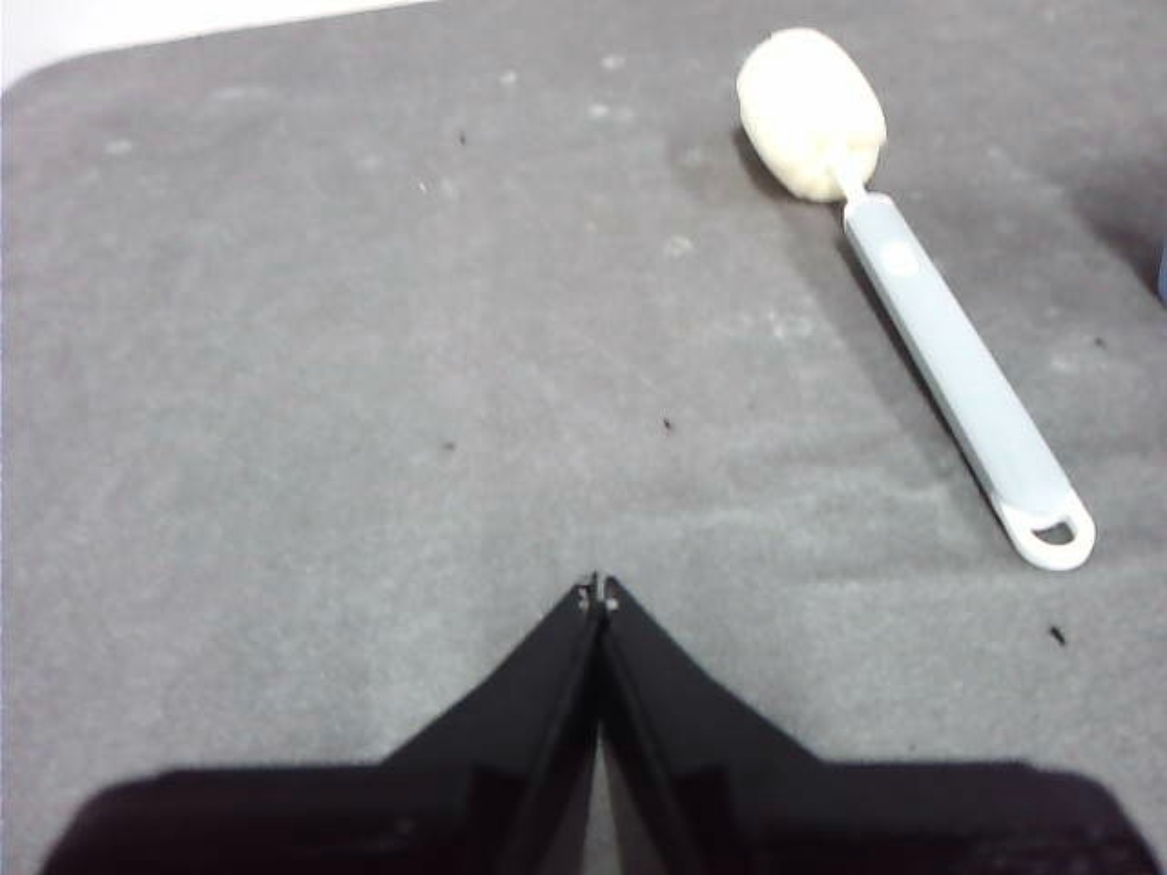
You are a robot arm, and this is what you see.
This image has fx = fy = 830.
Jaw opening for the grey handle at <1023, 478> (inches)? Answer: 0.8 in
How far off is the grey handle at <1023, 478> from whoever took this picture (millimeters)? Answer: 223 mm
